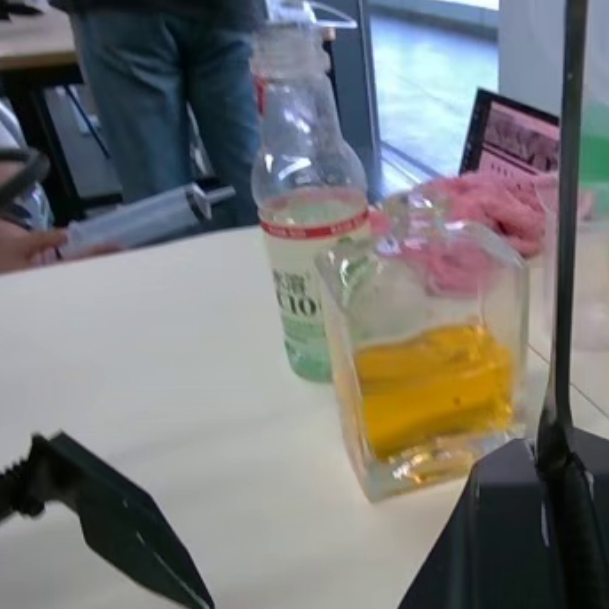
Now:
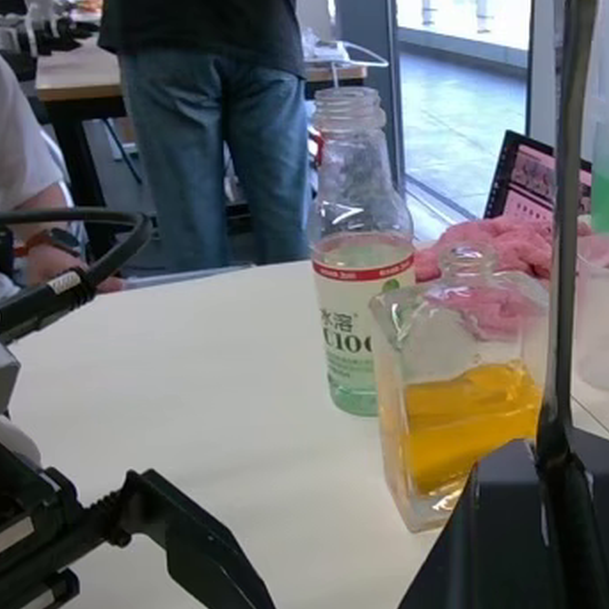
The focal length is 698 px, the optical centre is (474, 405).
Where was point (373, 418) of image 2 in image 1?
[330, 384]
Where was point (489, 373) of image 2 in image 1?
[447, 333]
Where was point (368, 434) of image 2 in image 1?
[327, 401]
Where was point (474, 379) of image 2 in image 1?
[432, 339]
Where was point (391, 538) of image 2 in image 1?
[349, 510]
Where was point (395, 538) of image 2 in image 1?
[353, 510]
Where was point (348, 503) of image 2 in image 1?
[306, 474]
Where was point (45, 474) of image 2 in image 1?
out of view
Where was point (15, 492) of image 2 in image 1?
out of view
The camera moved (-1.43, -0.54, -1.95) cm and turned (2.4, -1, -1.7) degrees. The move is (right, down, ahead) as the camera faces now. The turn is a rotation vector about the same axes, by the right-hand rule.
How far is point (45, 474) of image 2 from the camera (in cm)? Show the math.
In image 1: out of view, so can't triangulate
Depth by eye ≈ 20.2 cm
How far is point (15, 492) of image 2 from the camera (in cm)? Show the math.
In image 1: out of view, so can't triangulate
Depth by eye ≈ 19.3 cm
